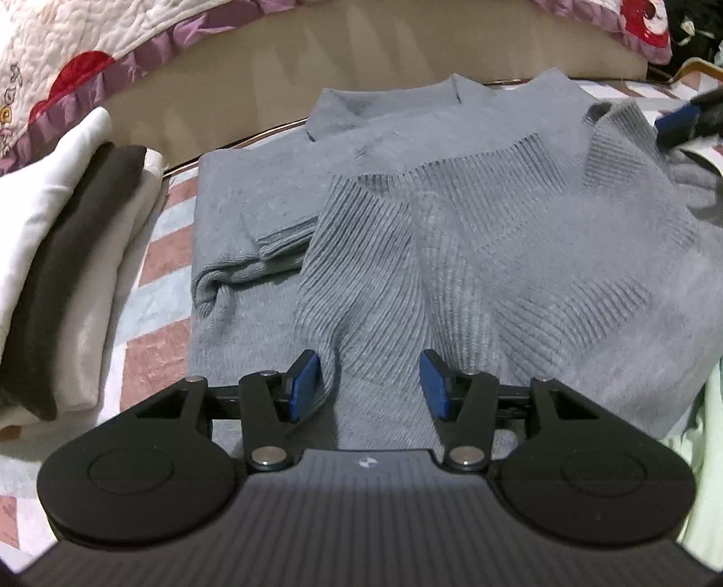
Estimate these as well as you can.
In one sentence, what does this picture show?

A gripper with blue fingertips faces a partly folded grey garment on a patterned cloth, with a stack of folded fabric to the left and another blue-tipped gripper at the right edge.

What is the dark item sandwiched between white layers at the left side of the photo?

It is a piece of dark folded fabric.

Can you tell me whether the point at x=158, y=252 or the spot at x=323, y=456 is closer to the camera?

The spot at x=323, y=456 is nearer the lens.

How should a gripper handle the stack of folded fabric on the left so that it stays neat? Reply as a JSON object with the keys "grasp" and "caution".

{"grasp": "hold all the layers together along a folded edge, supporting them from below", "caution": "do not pull on a single layer, or the stack may come apart"}

